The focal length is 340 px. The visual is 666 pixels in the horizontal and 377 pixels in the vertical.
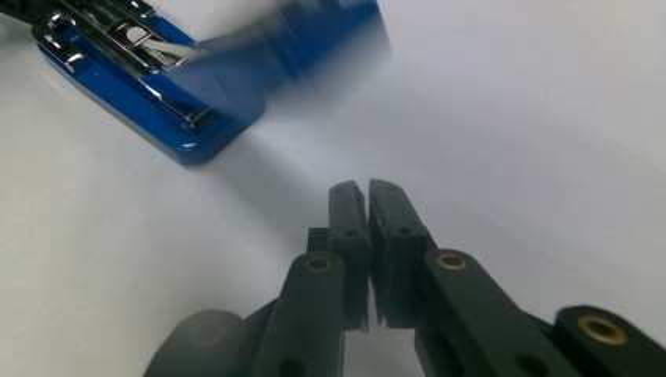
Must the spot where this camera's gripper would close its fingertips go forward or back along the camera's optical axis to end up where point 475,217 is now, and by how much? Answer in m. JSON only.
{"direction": "forward", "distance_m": 0.021}

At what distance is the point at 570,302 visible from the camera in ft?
0.387

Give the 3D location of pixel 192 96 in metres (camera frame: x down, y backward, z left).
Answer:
(-0.038, -0.143, 0.059)

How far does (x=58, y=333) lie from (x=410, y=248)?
128 millimetres

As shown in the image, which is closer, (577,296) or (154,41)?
(577,296)

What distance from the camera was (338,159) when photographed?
148 millimetres

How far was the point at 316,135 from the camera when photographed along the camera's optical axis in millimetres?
155

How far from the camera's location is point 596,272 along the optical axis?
122 millimetres

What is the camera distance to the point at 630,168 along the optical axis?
0.141m

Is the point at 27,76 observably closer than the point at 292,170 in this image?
No

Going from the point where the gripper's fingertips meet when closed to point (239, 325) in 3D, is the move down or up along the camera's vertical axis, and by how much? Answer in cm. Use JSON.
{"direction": "down", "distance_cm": 1.6}

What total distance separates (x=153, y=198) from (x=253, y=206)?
4.4 centimetres

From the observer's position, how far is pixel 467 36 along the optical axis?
7.14 inches

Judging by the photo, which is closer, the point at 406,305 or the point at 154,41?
the point at 406,305

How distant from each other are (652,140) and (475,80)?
0.079 m

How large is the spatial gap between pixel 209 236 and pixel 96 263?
0.044 m

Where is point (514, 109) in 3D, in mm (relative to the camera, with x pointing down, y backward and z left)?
(-37, -158, -85)

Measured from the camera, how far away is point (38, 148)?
0.518 feet

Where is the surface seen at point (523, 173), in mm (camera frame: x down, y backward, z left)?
(-6, -142, -80)

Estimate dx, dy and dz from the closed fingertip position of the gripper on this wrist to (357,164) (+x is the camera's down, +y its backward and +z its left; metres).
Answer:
(-0.017, -0.034, -0.002)

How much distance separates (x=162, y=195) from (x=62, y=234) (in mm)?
41

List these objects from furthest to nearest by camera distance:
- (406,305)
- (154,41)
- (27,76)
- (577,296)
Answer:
(27,76) → (154,41) → (577,296) → (406,305)

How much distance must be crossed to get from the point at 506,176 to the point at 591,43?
0.328 feet

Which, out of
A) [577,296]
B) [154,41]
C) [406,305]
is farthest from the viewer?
[154,41]

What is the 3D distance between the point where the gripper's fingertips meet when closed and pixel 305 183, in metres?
0.038

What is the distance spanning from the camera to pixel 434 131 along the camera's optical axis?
154 millimetres

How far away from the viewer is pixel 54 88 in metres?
0.175
